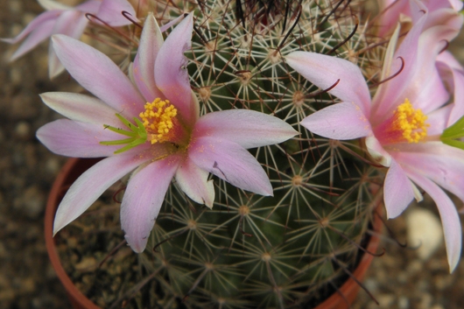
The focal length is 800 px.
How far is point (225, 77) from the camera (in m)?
0.143
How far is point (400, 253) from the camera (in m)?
0.223
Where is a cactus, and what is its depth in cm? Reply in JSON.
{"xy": [296, 168], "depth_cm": 14.4}
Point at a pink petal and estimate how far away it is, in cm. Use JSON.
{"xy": [177, 70], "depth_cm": 12.9}
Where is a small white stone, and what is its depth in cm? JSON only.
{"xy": [424, 232], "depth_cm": 22.5}
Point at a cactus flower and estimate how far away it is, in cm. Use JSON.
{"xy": [407, 120], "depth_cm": 14.3}
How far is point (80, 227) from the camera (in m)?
0.185
